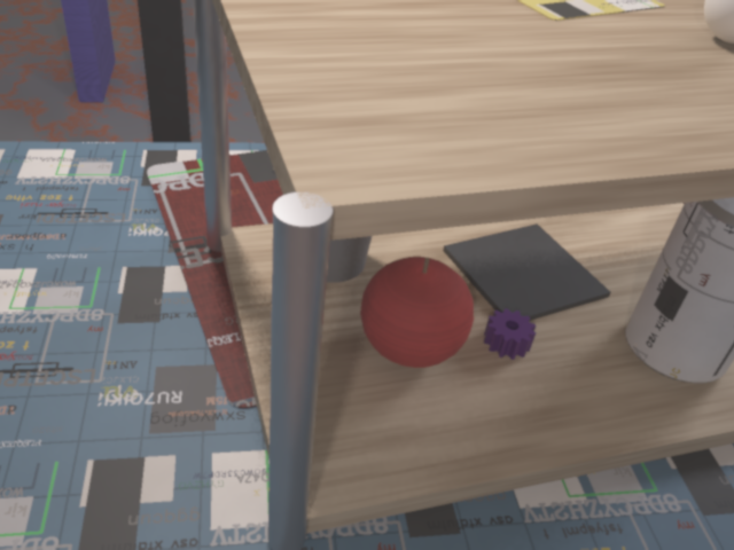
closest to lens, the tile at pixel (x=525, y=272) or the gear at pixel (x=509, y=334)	The gear
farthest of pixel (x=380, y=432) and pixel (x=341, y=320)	Pixel (x=341, y=320)
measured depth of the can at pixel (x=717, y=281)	39.9 cm
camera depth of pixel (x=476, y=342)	46.1 cm
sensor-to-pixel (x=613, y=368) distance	45.5 cm
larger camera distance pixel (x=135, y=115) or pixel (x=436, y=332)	Pixel (x=135, y=115)
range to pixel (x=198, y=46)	42.7 cm
